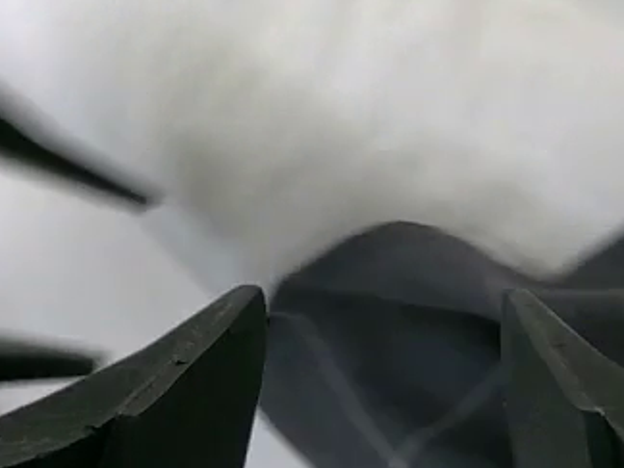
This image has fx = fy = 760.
How far is the spot at (180, 295) from me, looking through this camera? (Unit: centimeters) Digits only.
=> 40.9
camera distance: the spot at (112, 101) less than the spot at (45, 147)?
=> No
Estimate the depth separation of the spot at (280, 131) relative to the spot at (474, 407). (Unit: centimeters) Digits only.
=> 8.1
What is the depth value of the spot at (449, 407)? (Unit: centimeters) Digits only.
=> 23.2
Distance from camera to the spot at (347, 320): does it exceed 10 cm?
=> Yes
Any idea how far the spot at (112, 101) is from the spot at (180, 295)? (Unit: centimeters) Digits only.
=> 10.5
I need the actual distance from the spot at (45, 147) to the spot at (347, 320), not the on-screen one. (Unit: centimeters) Digits only.
=> 11.0
